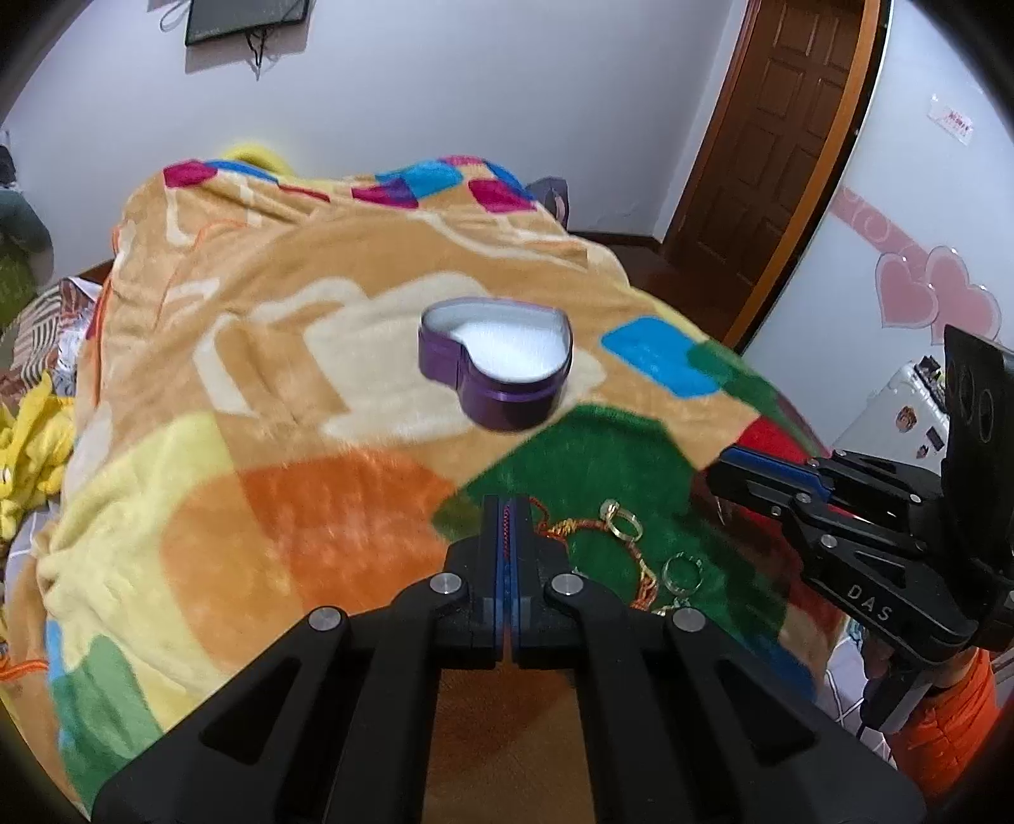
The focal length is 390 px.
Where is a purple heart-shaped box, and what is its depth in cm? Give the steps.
Position in the image: (505, 355)
Edge pixels: (418, 349), (566, 376)
Size in pixels = √((566 - 418)² + (376 - 349)²) = 150 px
Physical size ≈ 9.1 cm
Distance from the camera = focal length × physical size / size in pixels = 390 × 9.1 / 150 = 23.7 cm
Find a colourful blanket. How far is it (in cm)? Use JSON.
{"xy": [269, 461], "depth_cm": 14.4}
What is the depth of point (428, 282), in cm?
29.7
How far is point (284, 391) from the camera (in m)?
0.203
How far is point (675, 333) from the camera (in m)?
0.333
